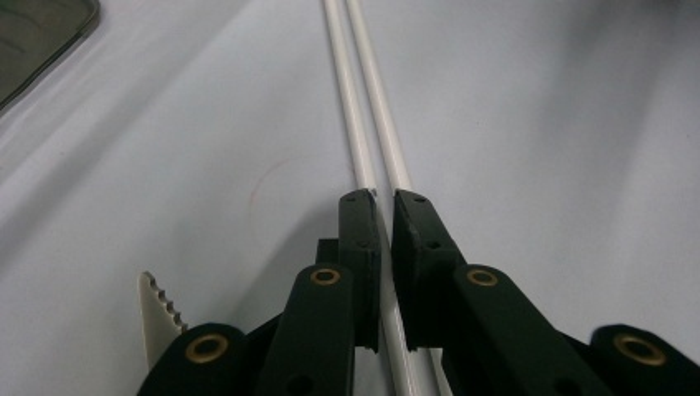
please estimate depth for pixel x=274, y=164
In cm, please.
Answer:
It's roughly 11.5 cm from the lens.
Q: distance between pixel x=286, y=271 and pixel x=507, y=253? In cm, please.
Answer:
About 6.3 cm, straight-line.
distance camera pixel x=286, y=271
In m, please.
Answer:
About 0.105 m from the camera.
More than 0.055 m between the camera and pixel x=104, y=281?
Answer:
yes
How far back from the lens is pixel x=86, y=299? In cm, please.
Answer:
Its depth is about 9.5 cm.
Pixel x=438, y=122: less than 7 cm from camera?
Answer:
no
